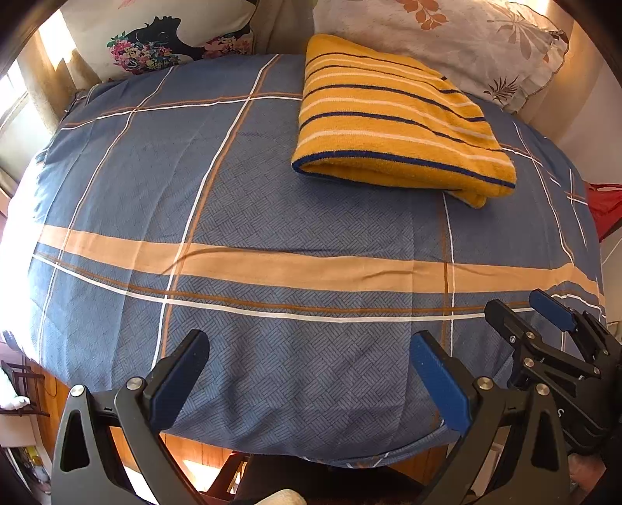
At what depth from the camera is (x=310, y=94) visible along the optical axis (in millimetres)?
178

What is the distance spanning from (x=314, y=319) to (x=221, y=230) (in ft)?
0.306

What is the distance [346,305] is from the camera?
0.156 m

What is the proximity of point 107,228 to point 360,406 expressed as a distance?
0.858 feet

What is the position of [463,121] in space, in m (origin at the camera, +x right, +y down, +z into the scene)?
(0.156, -0.142, 0.172)

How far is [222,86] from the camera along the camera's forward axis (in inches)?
9.31

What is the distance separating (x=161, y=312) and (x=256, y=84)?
0.917 ft

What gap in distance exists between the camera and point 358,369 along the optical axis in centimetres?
14.1

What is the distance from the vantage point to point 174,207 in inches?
6.89

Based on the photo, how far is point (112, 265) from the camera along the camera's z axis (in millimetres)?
155

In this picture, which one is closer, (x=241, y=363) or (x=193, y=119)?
(x=241, y=363)

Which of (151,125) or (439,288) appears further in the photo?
(151,125)

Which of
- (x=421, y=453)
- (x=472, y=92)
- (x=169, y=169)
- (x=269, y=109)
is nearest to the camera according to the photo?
(x=421, y=453)

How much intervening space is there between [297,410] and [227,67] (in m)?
0.422

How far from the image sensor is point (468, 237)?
18.2 centimetres

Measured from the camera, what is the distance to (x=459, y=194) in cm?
18.7

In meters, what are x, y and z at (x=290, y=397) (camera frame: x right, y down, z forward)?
(-0.012, 0.083, 0.130)

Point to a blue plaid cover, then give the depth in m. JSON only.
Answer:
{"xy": [272, 218], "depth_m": 0.175}
